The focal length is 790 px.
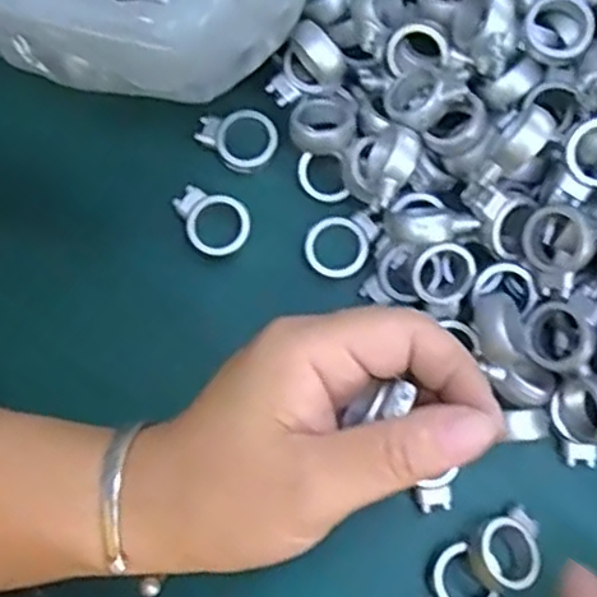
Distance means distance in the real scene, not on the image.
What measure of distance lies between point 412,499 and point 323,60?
0.176 m

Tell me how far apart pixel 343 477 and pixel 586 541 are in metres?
0.139

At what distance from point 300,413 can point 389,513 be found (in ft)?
0.342

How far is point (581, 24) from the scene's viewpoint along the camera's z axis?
11.63 inches

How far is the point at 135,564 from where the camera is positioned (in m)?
0.243

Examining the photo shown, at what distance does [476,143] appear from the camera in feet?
0.990

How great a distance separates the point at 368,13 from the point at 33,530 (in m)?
0.223

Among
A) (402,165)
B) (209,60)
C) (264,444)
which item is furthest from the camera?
(402,165)

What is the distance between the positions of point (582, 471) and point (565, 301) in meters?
0.069

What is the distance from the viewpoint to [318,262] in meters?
0.323

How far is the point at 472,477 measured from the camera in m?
0.310

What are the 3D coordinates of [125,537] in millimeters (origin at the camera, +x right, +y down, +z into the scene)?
(-51, 70, 239)

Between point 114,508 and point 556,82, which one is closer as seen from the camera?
point 114,508

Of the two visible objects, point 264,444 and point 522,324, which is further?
point 522,324

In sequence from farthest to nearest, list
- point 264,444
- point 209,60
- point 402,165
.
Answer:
point 402,165 > point 209,60 > point 264,444

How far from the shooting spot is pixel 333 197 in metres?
0.326

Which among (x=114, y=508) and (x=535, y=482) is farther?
(x=535, y=482)

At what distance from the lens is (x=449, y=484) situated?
308 millimetres

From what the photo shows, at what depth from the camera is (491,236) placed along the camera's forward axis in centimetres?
30.0

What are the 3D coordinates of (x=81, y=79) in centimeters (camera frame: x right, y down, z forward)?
(-8.6, -8.6, 31.1)

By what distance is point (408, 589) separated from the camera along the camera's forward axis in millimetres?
312

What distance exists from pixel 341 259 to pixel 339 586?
128mm

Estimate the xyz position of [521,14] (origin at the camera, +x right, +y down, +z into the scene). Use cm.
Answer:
(8.4, -10.7, 29.1)
